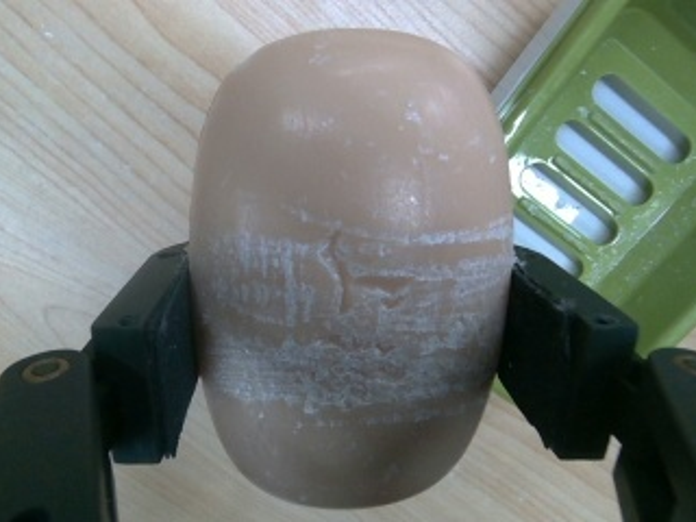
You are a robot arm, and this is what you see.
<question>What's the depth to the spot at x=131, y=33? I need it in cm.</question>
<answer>15.1</answer>
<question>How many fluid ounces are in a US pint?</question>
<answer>16 fluid ounces</answer>
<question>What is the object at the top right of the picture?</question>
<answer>A green slotted tray</answer>
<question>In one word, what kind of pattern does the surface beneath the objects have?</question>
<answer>Woodgrain</answer>
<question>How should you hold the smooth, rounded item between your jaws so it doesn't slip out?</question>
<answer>Firmly and evenly, without crushing it</answer>
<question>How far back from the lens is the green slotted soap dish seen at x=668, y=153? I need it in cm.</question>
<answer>16.9</answer>
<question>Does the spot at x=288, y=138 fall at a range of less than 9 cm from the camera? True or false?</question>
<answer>true</answer>
